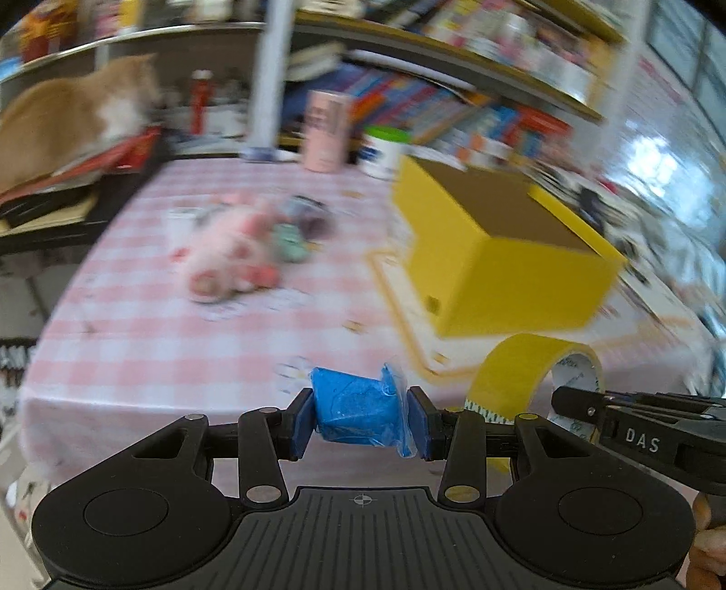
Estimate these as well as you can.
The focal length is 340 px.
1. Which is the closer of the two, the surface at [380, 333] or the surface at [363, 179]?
The surface at [380, 333]
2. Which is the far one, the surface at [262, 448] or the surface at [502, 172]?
The surface at [502, 172]
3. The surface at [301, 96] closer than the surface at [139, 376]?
No
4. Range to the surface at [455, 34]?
About 58.9 cm
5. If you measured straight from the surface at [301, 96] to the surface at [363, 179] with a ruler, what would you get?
About 26.5 cm
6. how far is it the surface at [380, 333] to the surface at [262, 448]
About 24.8 cm
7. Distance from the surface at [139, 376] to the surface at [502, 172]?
About 92.8 cm
